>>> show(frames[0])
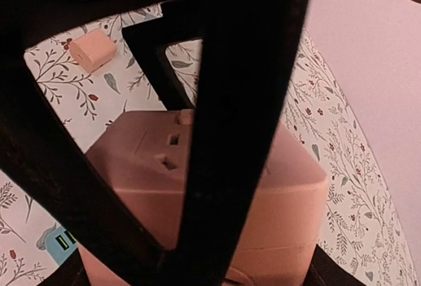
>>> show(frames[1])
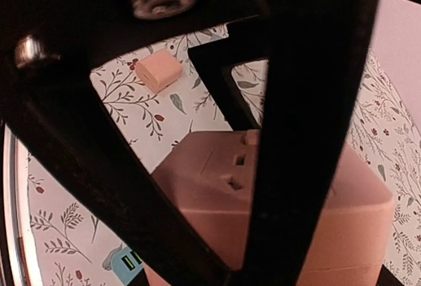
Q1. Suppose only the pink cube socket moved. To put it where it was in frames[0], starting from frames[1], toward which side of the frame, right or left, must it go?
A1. left

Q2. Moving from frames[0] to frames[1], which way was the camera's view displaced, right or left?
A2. left

